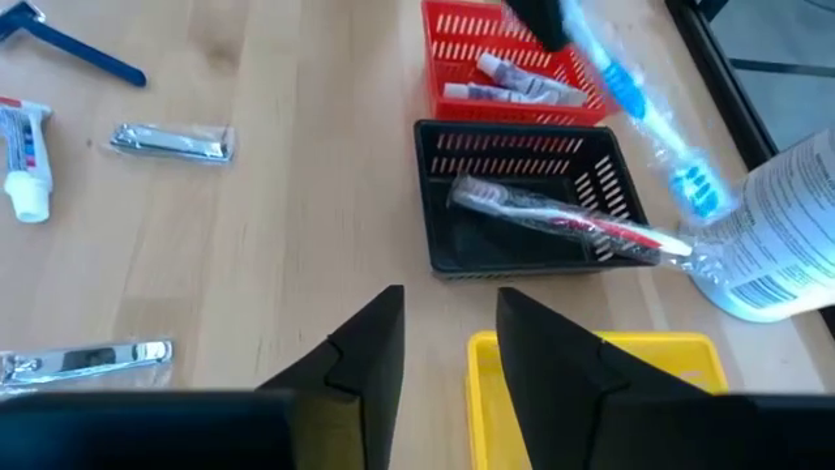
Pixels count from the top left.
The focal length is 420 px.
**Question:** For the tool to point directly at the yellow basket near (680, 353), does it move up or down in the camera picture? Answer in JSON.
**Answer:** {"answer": "down"}

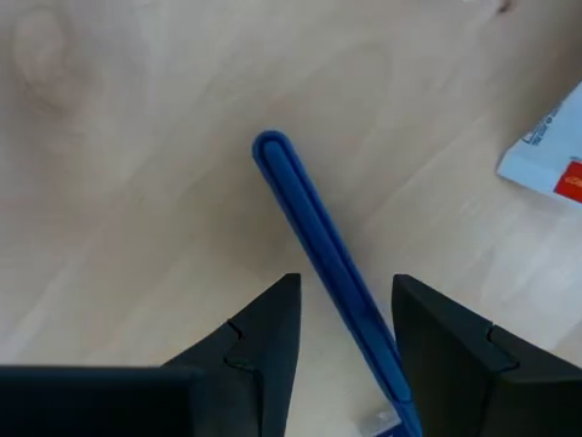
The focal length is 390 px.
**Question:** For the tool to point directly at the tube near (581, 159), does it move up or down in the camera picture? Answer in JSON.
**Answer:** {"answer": "up"}

